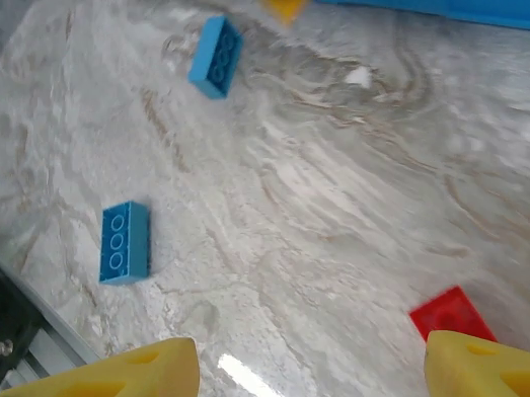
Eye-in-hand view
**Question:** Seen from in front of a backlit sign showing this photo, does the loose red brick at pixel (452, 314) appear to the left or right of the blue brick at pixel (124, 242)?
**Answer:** right

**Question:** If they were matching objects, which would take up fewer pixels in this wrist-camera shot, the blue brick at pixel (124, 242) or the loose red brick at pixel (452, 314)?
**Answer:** the blue brick

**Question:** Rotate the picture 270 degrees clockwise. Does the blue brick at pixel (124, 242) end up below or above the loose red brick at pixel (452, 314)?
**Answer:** below

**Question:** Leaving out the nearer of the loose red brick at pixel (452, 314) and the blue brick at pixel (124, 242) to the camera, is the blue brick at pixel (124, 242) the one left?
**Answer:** yes

